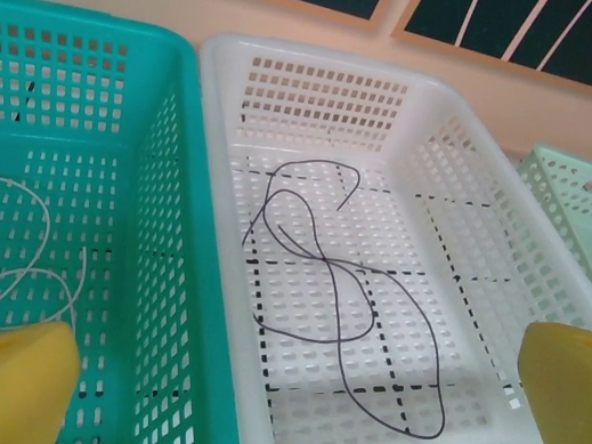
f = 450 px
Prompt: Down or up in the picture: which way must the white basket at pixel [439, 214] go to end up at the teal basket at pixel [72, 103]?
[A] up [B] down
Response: A

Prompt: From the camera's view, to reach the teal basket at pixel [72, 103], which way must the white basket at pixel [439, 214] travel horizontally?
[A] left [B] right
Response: A

